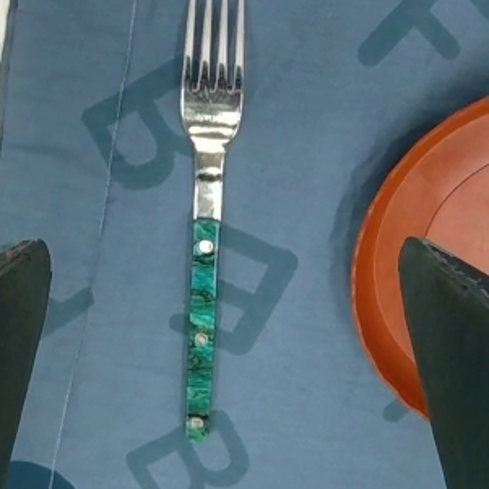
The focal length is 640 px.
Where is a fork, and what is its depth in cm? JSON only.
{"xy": [212, 85], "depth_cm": 26.2}
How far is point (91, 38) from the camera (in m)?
0.26
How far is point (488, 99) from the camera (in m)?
0.25
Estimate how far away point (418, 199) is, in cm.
27.9
